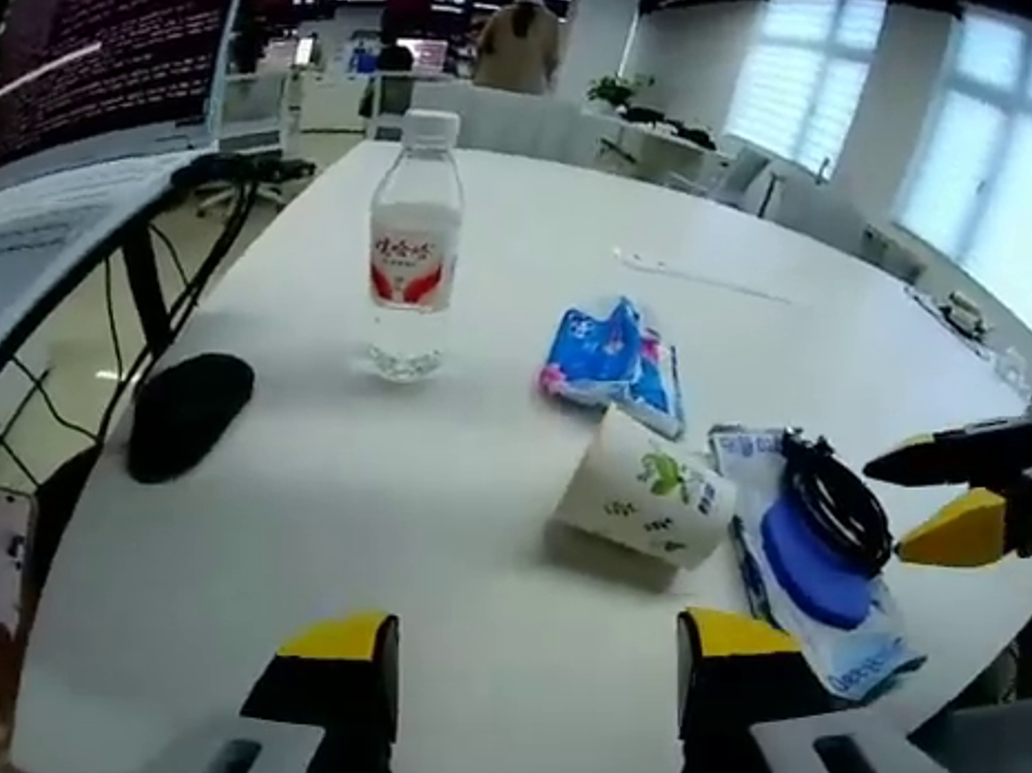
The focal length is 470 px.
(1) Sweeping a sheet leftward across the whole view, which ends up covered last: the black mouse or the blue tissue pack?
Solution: the black mouse
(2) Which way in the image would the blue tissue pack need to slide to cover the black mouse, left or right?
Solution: left
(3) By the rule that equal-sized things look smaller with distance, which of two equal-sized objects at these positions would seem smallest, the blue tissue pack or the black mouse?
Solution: the blue tissue pack
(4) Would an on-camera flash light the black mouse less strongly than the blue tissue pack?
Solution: no
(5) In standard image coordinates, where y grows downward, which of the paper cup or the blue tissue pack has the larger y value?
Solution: the paper cup
